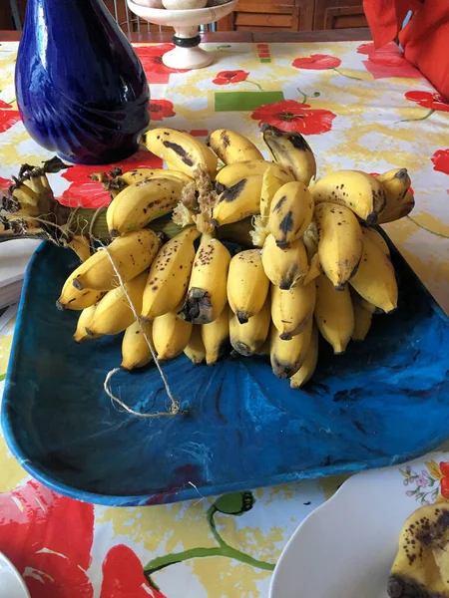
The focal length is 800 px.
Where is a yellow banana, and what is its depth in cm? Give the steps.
Location: (170, 275)
Endpoints: (150, 319), (191, 226)
Apparent size = sqrt((191 - 150)^2 + (319 - 226)^2) = 102 px
True size ≈ 9.4 cm
Distance from the camera = focal length * true size / apparent size = 800 * 9.4 / 102 = 73.7 cm
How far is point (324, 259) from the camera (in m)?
0.693
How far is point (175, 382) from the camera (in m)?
0.803
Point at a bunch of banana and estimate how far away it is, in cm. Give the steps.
Location: (262, 277)
Endpoints: (71, 274), (412, 205)
Apparent size = sqrt((412 - 71)^2 + (274 - 205)^2) = 348 px
True size ≈ 32.4 cm
Distance from the camera = focal length * true size / apparent size = 800 * 32.4 / 348 = 74.5 cm
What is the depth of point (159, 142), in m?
0.857
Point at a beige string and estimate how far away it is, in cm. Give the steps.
Location: (111, 373)
Endpoints: (97, 239), (155, 417)
Apparent size = sqrt((155 - 97)^2 + (417 - 239)^2) = 187 px
True size ≈ 17.7 cm
Distance from the camera = focal length * true size / apparent size = 800 * 17.7 / 187 = 75.7 cm
